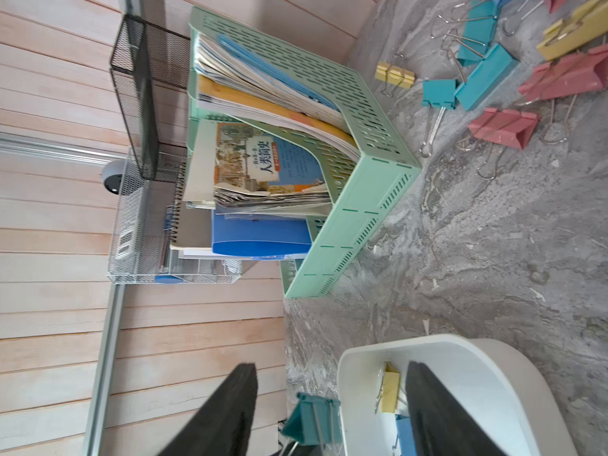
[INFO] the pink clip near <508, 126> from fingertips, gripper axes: right by 15 cm; up by 6 cm; forward by 18 cm
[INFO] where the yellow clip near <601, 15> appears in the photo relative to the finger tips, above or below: above
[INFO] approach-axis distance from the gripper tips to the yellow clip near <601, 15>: 16 cm
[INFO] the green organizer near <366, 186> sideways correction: right by 4 cm
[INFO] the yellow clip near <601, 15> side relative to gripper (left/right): right
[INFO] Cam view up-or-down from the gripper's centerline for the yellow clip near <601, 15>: up
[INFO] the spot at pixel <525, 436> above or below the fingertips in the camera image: below
